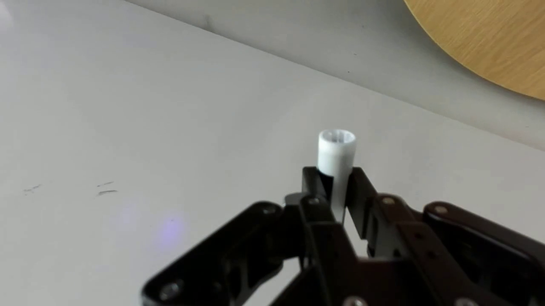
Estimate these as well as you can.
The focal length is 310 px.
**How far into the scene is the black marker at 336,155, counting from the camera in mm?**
157

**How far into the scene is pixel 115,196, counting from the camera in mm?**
296

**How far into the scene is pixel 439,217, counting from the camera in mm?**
116

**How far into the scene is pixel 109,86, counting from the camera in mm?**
373

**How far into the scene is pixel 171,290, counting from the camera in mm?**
82

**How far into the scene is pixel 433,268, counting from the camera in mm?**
82

